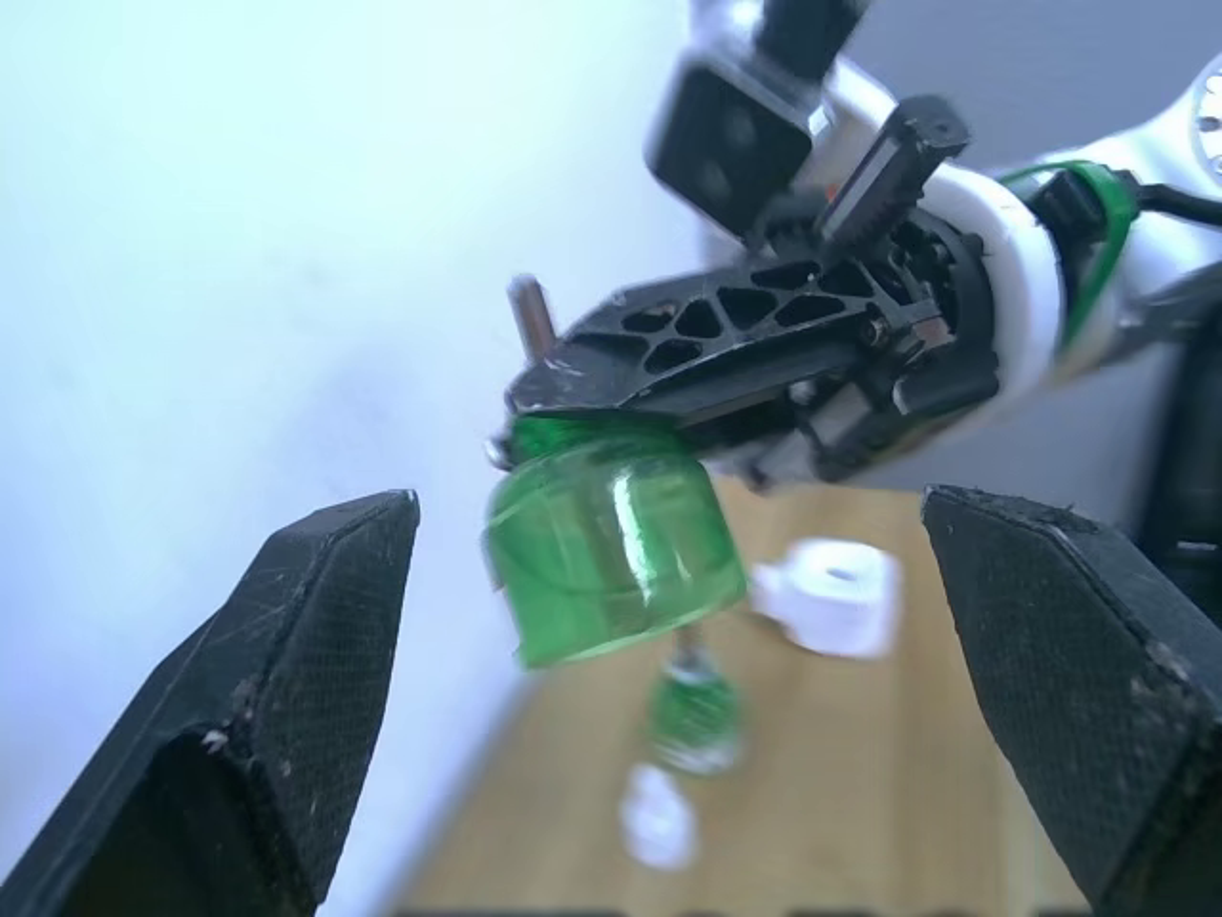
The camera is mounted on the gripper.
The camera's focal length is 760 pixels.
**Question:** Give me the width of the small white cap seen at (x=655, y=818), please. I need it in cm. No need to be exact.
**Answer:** 3 cm

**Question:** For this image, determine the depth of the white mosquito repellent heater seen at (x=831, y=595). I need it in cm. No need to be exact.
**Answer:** 43 cm

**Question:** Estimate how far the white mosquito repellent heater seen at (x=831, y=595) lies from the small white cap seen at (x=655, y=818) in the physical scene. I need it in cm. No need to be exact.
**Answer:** 16 cm

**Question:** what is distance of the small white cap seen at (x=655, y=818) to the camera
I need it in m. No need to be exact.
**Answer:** 0.35 m

